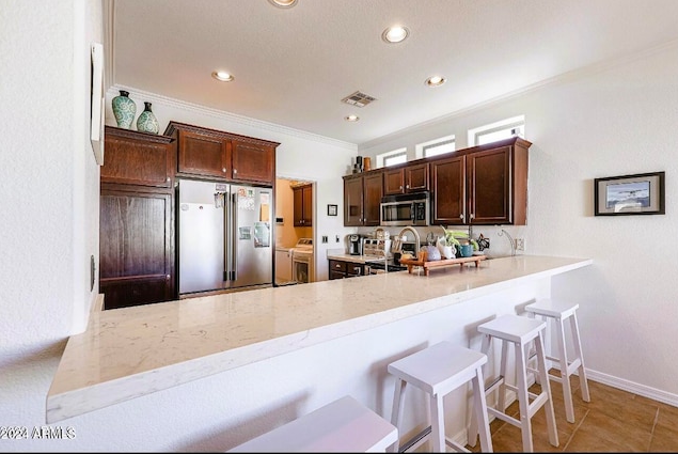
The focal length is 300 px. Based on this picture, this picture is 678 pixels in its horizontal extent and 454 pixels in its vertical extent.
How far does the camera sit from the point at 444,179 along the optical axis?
3.39 meters

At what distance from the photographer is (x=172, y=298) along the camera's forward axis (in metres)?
2.77

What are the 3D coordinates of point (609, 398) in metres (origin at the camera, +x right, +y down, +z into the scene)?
(2.04, 1.30, 2.28)

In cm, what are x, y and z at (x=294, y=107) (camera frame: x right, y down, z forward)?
(-49, -131, 332)

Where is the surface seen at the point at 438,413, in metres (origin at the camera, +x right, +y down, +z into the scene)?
(0.36, 0.67, 1.09)

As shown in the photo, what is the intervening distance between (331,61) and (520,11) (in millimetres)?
1304

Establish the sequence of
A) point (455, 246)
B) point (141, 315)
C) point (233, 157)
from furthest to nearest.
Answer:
point (233, 157)
point (455, 246)
point (141, 315)

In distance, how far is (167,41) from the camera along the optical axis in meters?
2.15

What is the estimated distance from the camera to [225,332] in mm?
810

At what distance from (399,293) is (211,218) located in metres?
2.31

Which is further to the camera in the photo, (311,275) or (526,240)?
(311,275)

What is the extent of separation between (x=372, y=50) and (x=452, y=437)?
2.57 meters

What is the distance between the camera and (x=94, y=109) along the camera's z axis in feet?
3.12

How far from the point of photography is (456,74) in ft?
8.62

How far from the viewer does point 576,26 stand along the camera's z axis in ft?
6.56

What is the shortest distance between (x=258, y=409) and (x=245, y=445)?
0.28m

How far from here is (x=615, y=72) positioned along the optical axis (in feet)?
8.01

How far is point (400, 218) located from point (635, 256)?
218 cm

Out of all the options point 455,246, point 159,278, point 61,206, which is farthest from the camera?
point 159,278

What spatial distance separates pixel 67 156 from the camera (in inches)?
29.6

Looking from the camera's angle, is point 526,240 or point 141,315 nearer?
point 141,315

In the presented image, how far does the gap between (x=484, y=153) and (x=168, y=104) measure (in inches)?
129

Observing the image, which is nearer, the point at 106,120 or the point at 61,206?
the point at 61,206
